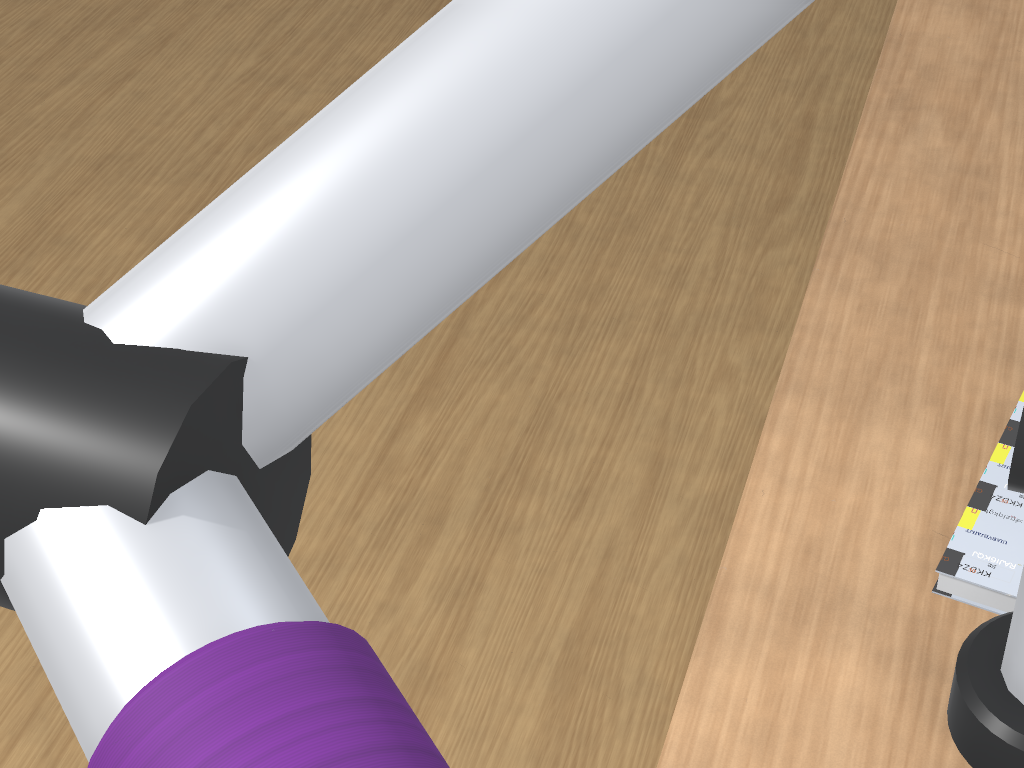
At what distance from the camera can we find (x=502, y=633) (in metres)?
1.858

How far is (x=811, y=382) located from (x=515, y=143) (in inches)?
22.97

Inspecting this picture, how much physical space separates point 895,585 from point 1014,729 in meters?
0.122

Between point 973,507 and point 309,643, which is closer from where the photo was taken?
point 309,643

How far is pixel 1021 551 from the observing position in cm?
76.0

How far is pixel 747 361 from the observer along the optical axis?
223.8cm

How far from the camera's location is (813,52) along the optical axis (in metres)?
2.941

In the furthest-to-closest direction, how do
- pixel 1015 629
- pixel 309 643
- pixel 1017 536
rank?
pixel 1017 536
pixel 1015 629
pixel 309 643

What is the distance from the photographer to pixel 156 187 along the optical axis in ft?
8.665

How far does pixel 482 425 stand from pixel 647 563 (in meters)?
0.325

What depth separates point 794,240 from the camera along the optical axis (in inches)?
97.15

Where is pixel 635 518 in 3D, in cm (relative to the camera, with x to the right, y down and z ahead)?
(14.8, 16.1, 200.0)

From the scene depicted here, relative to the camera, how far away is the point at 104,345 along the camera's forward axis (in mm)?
320

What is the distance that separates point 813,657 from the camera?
0.732m

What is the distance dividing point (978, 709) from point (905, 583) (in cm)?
10.9

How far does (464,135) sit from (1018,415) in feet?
1.902

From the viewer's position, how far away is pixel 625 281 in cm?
239.6

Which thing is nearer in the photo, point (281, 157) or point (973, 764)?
point (281, 157)

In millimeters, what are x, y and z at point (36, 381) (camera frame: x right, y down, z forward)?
(-89, 0, 313)

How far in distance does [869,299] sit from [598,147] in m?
0.636

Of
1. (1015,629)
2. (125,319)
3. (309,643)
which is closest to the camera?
(309,643)

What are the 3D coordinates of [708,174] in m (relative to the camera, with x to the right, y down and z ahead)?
(0.309, -0.329, 2.623)

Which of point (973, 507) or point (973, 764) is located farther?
point (973, 507)
